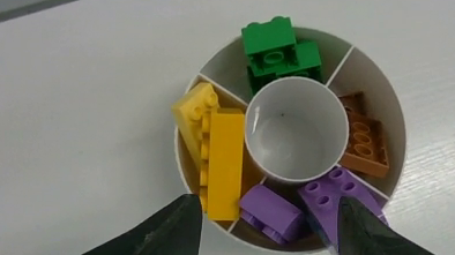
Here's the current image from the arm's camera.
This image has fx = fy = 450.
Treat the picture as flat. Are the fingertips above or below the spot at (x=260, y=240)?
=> above
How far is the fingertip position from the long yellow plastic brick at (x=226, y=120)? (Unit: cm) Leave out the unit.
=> 11.6
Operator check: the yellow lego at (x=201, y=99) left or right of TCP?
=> left
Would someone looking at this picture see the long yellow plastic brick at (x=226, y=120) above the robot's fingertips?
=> yes
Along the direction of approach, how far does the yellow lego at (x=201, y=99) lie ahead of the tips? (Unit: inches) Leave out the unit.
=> 4.9
